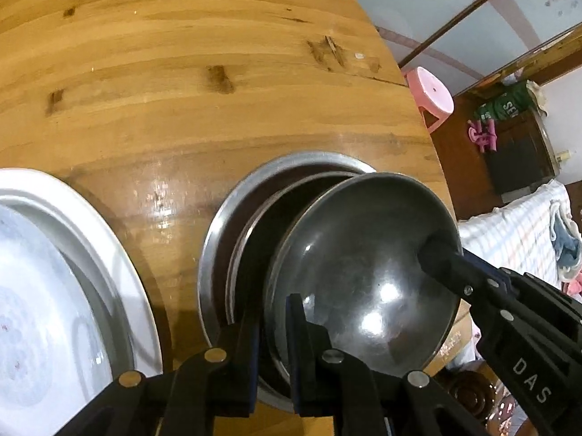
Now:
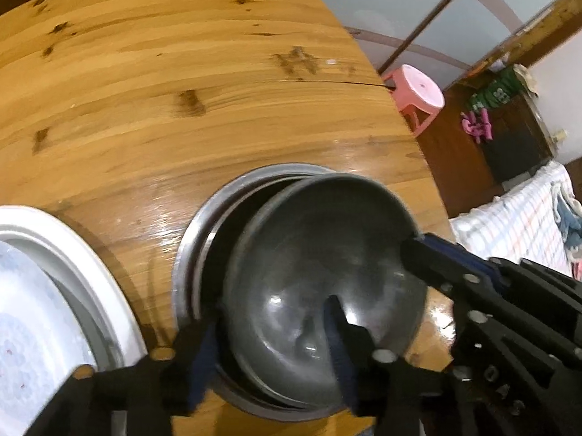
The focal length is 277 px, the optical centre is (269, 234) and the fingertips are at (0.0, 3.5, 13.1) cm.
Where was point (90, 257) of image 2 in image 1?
[103, 230]
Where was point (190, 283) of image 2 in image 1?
[222, 270]
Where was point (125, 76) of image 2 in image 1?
[151, 45]
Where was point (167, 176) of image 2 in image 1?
[190, 151]
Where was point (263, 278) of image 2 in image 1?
[301, 273]
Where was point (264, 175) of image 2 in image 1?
[296, 162]
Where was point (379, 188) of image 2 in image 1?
[425, 192]
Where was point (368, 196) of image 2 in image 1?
[411, 197]
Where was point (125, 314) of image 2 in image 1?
[137, 293]
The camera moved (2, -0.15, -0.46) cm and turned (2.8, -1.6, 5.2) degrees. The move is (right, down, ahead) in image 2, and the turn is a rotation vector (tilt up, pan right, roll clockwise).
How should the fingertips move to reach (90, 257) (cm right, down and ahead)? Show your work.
Same point in image 1: (103, 230)
Lens distortion: too large to triangulate
Depth ≈ 14.5 cm
Right of the camera ≈ -11.1 cm
Down from the camera ≈ 1.5 cm
Offset = (right, down, depth) − fingertips = (-11.1, 1.5, 14.5) − (0.0, 3.5, 13.1) = (-11.1, -2.0, 1.4) cm
If I closed now, would that point be between the fingertips? no
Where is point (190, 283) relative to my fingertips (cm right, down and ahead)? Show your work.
Same point in image 1: (222, 270)
Lens distortion: small
Corrected for the turn = (222, 270) rotated by (-2.8, 1.6, -5.2) degrees = (234, 287)
Disparity in x = 234 − 190 = 44 px
Pixels from centre = 234 − 269 = -35 px
Depth = (focal length × move right − pixels from centre × move ahead) / disparity = (277 × 2 − (-35) × (-0.46)) / 44 = (554 − 16.1) / 44 = 537.9 / 44 = 12.2 cm
Right of the camera ≈ -3.7 cm
Down from the camera ≈ 2.3 cm
Offset = (right, down, depth) − fingertips = (-3.7, 2.3, 12.2) − (0.0, 3.5, 13.1) = (-3.7, -1.2, -0.9) cm
If I closed now, would that point be between the fingertips? maybe
